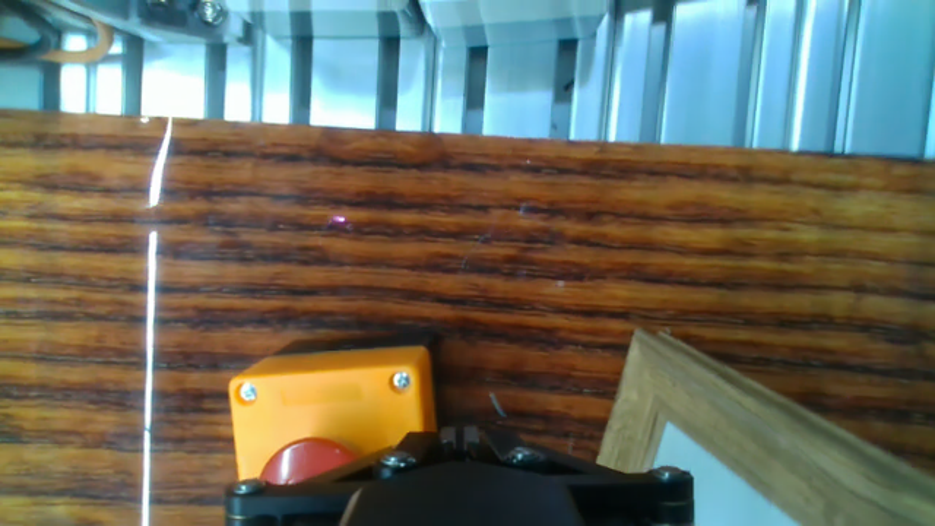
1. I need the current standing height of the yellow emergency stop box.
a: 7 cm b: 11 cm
a
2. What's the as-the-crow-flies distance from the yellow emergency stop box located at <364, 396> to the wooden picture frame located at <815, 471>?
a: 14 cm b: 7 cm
a
